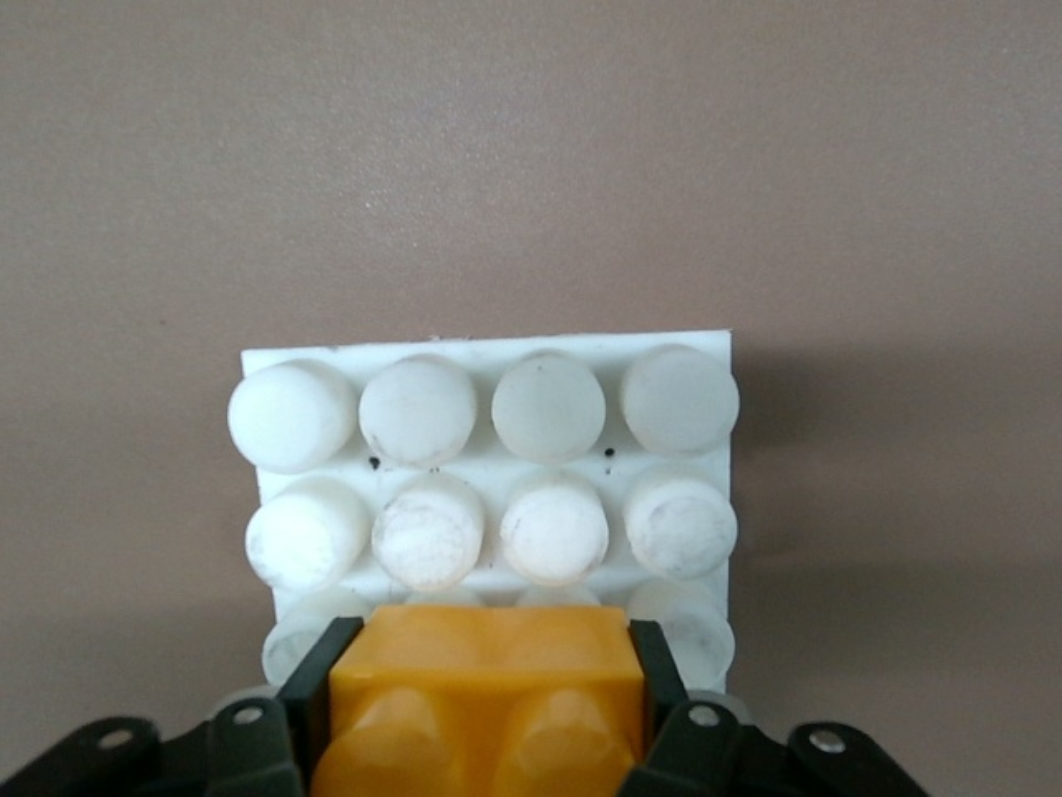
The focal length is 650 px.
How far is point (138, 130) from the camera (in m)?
0.162
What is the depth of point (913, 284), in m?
0.169
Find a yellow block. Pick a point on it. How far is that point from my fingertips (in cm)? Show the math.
Where the fingertips would meet: at (495, 649), depth ≈ 16.4 cm
Yellow block: at (462, 701), depth ≈ 12.0 cm
Forward = object depth − fingertip depth = 12.0 − 16.4 = -4.4 cm
Right of the fingertips ≈ -0.4 cm
Down from the fingertips ≈ -0.7 cm
Straight-line distance = √(forward² + right² + down²) = √((-4.4)² + (-0.4)² + (-0.7)²) = 4.5 cm
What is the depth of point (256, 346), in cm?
17.3
